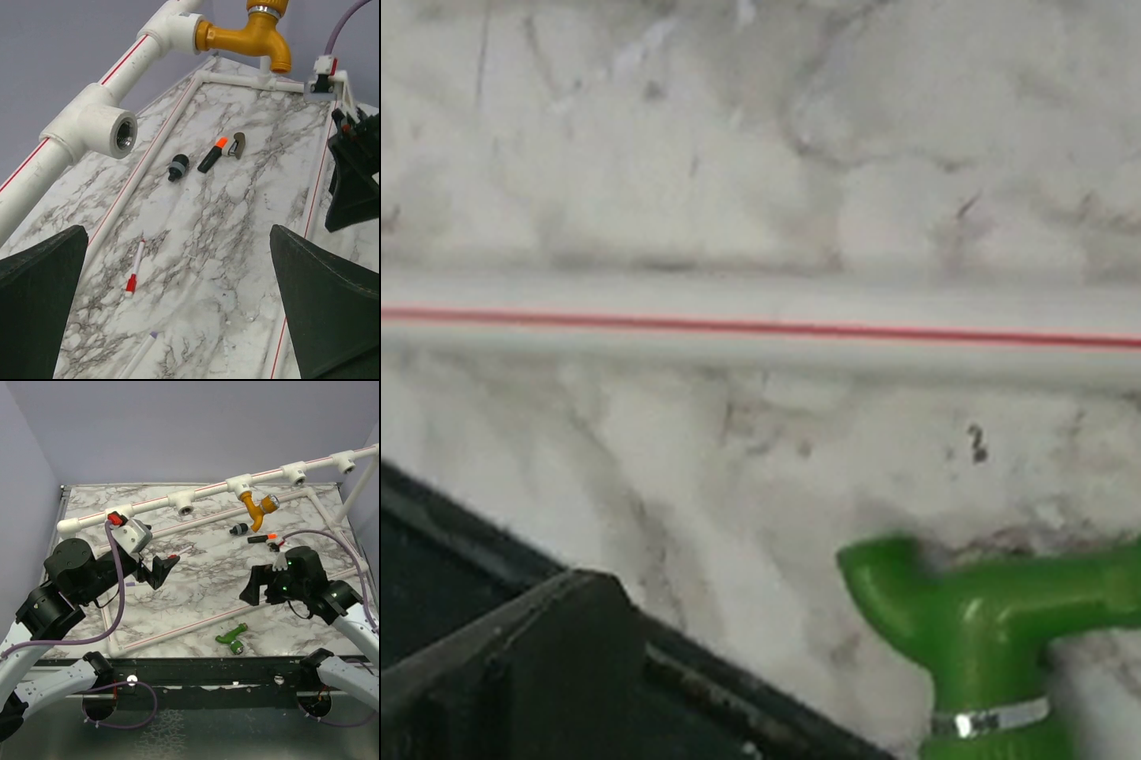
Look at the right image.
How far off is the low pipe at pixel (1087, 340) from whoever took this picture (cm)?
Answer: 27.7 centimetres
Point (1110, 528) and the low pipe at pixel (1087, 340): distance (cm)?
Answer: 5.4 centimetres
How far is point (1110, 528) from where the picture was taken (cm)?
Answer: 30.3 centimetres
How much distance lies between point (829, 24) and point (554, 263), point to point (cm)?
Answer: 11.6 centimetres
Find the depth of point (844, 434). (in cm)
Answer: 34.6 centimetres
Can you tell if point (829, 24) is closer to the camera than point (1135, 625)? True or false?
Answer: false
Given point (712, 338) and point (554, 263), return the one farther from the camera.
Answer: point (554, 263)
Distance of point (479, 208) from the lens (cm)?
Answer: 41.6 centimetres
